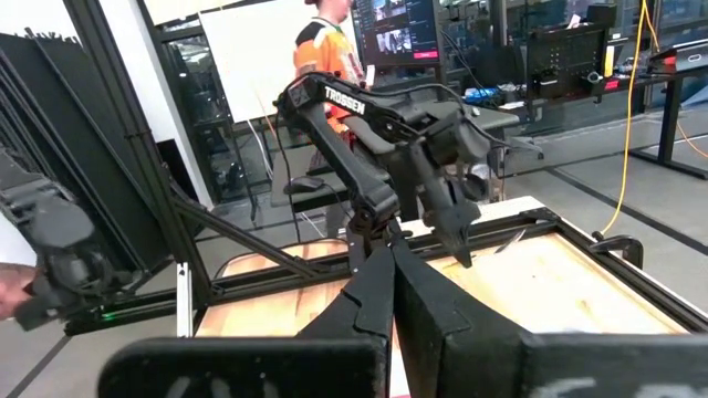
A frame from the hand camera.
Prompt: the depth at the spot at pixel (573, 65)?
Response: 2.12 metres

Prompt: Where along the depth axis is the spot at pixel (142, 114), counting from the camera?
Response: 0.60 metres

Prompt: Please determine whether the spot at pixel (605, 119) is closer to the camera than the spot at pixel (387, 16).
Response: No

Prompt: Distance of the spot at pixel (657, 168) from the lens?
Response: 2.82 metres

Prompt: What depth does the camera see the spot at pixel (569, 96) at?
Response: 2.20 metres

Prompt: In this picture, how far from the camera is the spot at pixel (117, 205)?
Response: 2.66 metres

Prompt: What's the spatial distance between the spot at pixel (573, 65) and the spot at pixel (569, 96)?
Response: 0.18 metres

